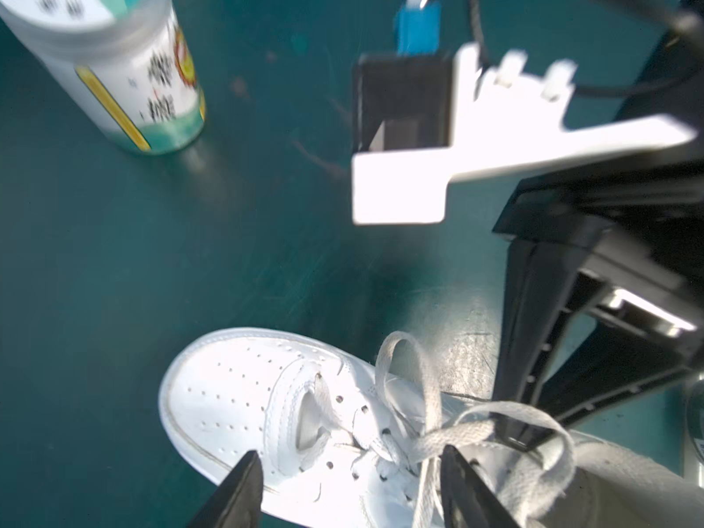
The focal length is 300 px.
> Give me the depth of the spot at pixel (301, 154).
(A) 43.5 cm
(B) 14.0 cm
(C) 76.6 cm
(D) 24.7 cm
D
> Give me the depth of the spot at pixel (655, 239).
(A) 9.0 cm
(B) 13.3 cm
A
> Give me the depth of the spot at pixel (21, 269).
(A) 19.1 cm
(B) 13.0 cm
A
